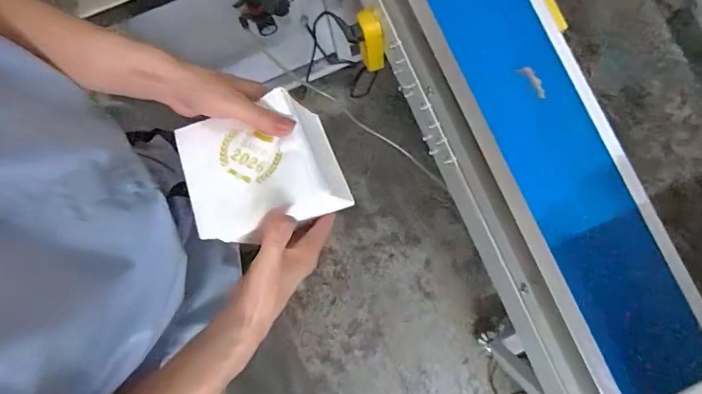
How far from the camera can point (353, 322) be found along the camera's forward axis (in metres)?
1.403

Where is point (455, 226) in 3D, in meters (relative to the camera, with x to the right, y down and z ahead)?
(0.338, 0.094, 1.371)

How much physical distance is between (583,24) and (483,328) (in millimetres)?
1197

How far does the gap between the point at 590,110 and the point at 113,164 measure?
68.4 cm

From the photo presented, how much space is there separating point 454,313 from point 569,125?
0.818m

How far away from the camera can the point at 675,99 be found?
1.395 m

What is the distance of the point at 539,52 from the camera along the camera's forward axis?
28.27 inches

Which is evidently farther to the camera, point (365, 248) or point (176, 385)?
point (365, 248)

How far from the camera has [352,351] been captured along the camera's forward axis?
4.563ft

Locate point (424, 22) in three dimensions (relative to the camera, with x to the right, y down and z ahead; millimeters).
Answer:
(97, -228, 544)

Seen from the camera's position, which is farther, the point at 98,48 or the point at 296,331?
the point at 296,331

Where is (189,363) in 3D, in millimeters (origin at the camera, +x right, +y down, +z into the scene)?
(-143, 149, 398)

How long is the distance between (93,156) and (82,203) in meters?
0.052

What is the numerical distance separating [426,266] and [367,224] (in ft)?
0.775

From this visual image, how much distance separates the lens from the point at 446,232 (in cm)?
137.8

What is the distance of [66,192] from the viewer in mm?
356

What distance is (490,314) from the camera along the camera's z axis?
1352 mm

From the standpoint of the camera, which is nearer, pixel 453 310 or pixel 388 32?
pixel 388 32

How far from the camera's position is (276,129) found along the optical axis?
0.401 meters

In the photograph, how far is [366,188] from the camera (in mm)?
1408

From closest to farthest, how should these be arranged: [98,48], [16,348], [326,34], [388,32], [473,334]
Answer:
1. [16,348]
2. [98,48]
3. [388,32]
4. [326,34]
5. [473,334]

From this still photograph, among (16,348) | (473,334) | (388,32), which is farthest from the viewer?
(473,334)

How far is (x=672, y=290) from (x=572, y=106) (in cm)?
32.7
